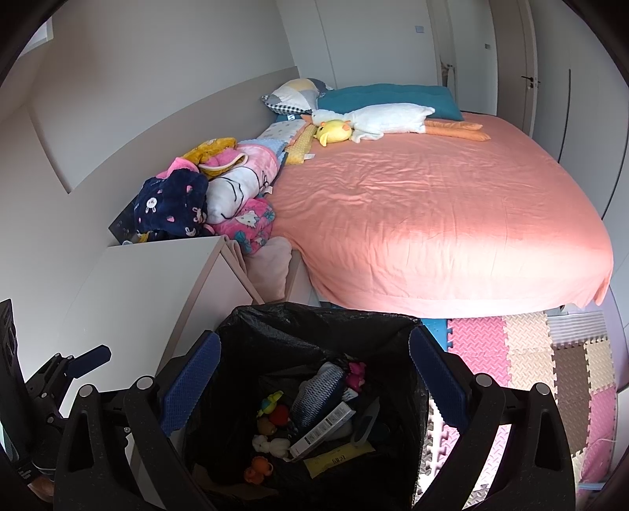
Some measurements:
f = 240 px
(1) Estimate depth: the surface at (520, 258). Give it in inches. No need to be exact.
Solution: 23 inches
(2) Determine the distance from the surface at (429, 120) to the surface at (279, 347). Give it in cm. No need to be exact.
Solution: 149 centimeters
